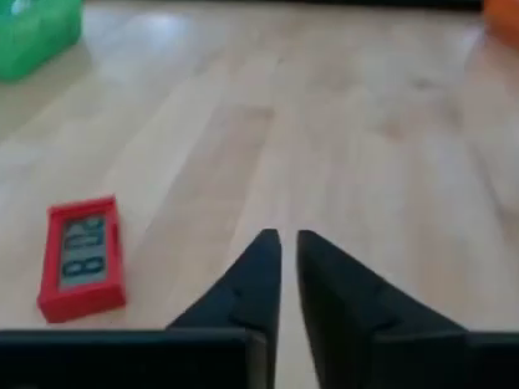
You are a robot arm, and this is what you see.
Does aligning the hand with the small grey display at (81, 260) involve moving right? Format: JSON
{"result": false}

